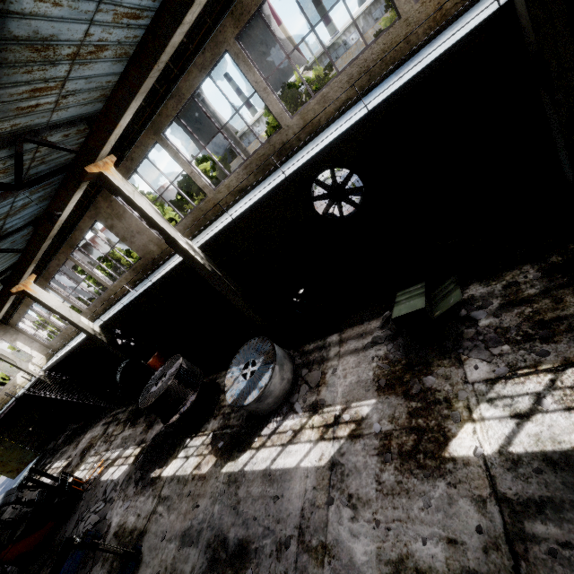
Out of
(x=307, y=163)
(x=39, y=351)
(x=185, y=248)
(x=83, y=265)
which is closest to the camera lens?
(x=307, y=163)

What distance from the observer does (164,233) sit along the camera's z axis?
950 centimetres

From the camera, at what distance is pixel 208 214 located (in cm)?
1231

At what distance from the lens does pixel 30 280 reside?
44.7ft

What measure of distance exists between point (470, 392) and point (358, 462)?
2415mm

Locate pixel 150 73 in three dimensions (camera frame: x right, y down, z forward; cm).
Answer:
(-312, -488, 655)

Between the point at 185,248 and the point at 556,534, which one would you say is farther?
the point at 185,248

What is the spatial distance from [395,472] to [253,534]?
3.30 metres

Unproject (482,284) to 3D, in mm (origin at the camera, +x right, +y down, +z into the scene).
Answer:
(4309, -50, 6340)

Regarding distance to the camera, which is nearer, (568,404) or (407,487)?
(568,404)

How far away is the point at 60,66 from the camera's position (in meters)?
7.17

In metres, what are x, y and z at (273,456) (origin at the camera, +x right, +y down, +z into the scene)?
(-0.33, 4.08, 6.88)

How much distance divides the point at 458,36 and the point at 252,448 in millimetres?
10409

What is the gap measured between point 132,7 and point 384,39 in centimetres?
661

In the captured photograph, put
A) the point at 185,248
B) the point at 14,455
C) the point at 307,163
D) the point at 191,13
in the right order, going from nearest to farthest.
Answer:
the point at 191,13 < the point at 307,163 < the point at 185,248 < the point at 14,455

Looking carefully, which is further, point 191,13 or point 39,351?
point 39,351

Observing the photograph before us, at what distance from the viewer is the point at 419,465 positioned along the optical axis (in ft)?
15.6

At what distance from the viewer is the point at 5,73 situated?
6.14 m

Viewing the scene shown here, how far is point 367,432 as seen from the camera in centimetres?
574

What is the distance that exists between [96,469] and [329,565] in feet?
42.6

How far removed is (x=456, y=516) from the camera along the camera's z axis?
13.2 ft

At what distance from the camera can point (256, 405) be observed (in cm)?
761

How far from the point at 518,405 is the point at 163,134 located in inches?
495
